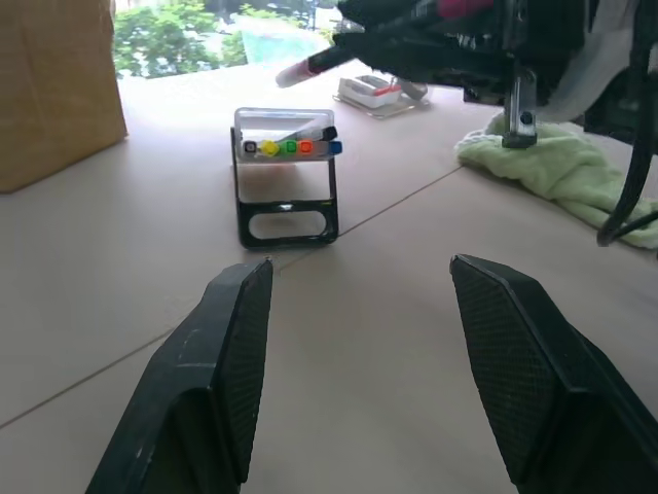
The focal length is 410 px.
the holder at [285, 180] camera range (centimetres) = 39.7
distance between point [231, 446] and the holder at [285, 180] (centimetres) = 34.7
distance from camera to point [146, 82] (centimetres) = 56.3
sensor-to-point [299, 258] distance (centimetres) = 31.4
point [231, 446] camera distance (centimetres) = 6.5
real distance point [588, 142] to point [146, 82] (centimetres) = 57.4
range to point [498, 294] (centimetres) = 7.7
